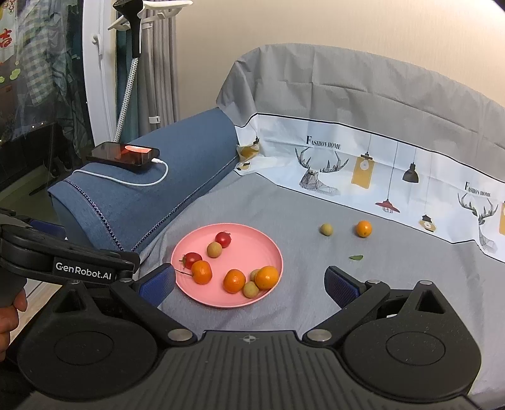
Input: If the arm picks up objects in order from the right of the image to the left, which does it grab first, the orange located at (267, 276) or the phone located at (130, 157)?
Output: the orange
Input: Imagine looking back at the camera from the far side of the scene. Would the phone be on your right or left compared to the red tomato located at (223, 238)?
Output: right
